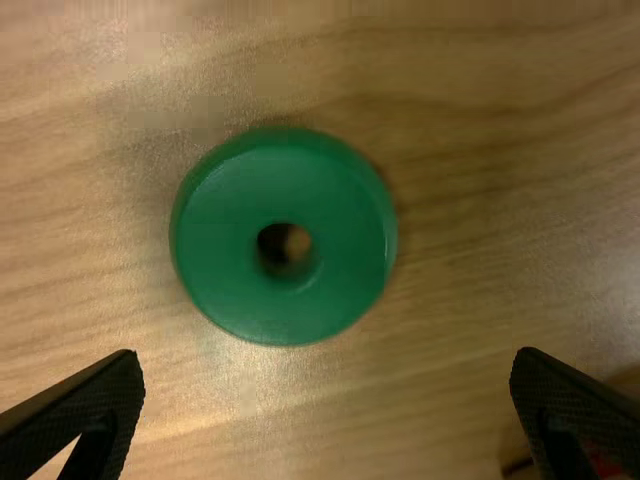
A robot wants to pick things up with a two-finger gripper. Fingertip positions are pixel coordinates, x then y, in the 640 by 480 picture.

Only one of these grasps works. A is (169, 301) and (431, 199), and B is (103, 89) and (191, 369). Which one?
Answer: A

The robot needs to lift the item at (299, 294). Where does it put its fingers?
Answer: [[135, 210], [424, 254]]

